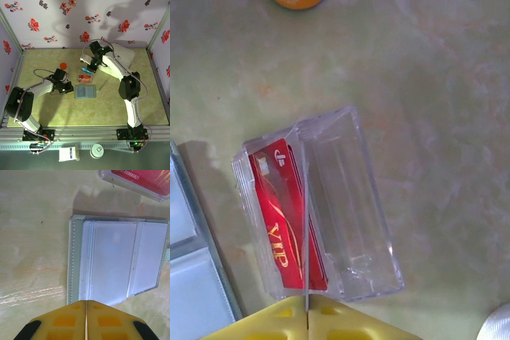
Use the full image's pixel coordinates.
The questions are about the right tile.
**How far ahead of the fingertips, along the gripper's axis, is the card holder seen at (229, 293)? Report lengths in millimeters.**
101

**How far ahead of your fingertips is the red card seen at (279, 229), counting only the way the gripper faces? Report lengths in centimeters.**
10.1

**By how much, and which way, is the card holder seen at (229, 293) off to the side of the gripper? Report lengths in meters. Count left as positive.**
0.054

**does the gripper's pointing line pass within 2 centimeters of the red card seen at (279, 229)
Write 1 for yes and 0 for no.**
0

